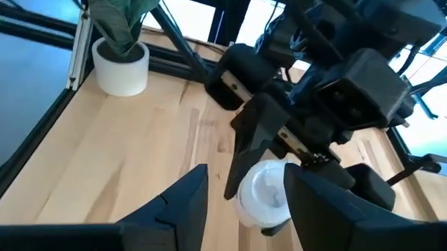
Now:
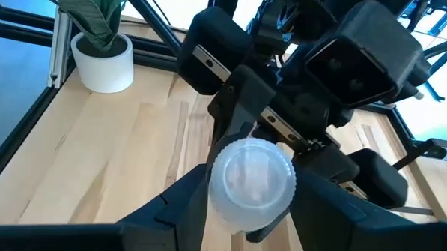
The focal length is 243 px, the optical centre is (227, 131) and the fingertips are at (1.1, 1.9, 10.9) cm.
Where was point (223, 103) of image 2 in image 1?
[246, 121]
